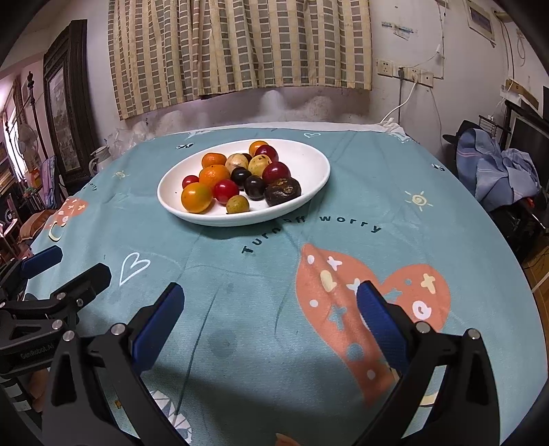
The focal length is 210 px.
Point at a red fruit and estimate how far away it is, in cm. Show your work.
Pixel: (225, 189)
Opposite edges: (215, 198), (234, 183)
Size in pixels = √((234 - 215)² + (198 - 183)²) = 24 px
True size ≈ 3.1 cm
Depth = focal length · true size / size in pixels = 210 · 3.1 / 24 = 27.1 cm
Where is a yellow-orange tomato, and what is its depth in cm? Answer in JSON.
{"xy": [197, 197], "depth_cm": 24.3}
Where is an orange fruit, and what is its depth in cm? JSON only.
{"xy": [210, 158], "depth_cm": 32.5}
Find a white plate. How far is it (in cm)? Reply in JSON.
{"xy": [307, 164], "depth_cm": 32.3}
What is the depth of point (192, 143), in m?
0.488
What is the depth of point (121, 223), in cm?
27.0
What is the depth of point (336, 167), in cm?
32.5
